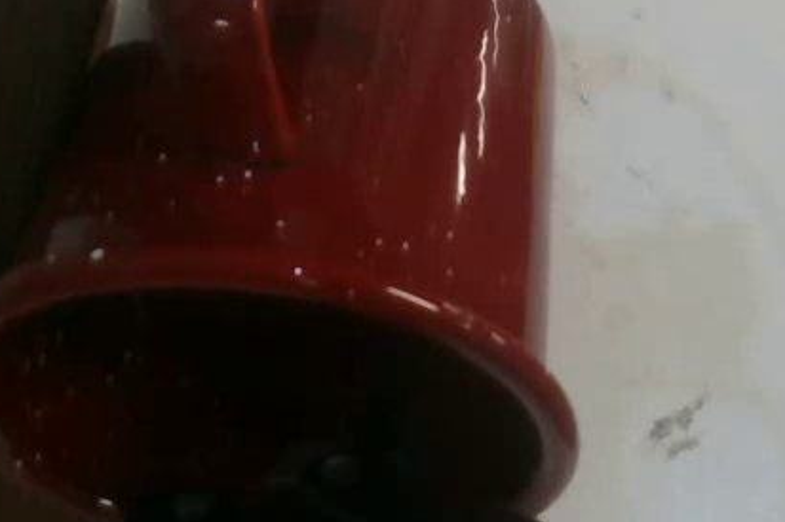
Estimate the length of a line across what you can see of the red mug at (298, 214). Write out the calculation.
Actual span: about 7.6 cm
Opposite edges: (81, 111), (542, 330)
Span in the image = sqrt((542 - 81)^2 + (330 - 111)^2) = 510 px
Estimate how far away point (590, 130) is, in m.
0.36
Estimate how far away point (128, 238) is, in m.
0.15
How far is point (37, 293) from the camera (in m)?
0.15
